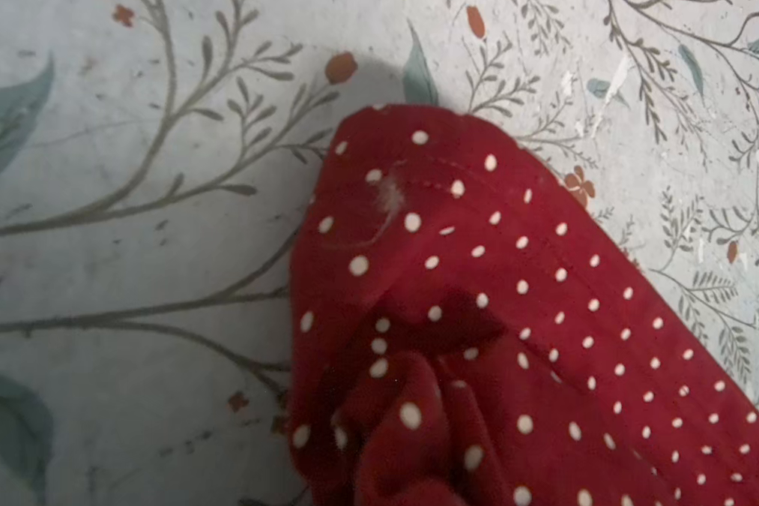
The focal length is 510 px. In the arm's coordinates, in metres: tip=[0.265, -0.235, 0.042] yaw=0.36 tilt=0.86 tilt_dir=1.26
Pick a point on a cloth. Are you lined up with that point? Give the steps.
Cloth: at (509, 406)
Where the gripper would land if lowered vertically: (361, 446)
Error right in the image ≈ 0.021 m
Error up in the image ≈ 0.010 m
Image right, in the arm's axes = (cos(yaw), sin(yaw)) = (cos(0.36), sin(0.36)) = (0.936, 0.352)
Image up, in the arm's axes = (-sin(yaw), cos(yaw)) = (-0.352, 0.936)
Move = error right · image right + error up · image up = 0.021 · (0.936, 0.352) + 0.010 · (-0.352, 0.936) = (0.016, 0.017) m
Goal = tip + move = (0.265, -0.235) + (0.016, 0.017) = (0.281, -0.218) m
Length of the move = √(0.016² + 0.017²) = 0.023 m
Lined up (within 0.02 m)? 0.023 ≥ 0.02, so no
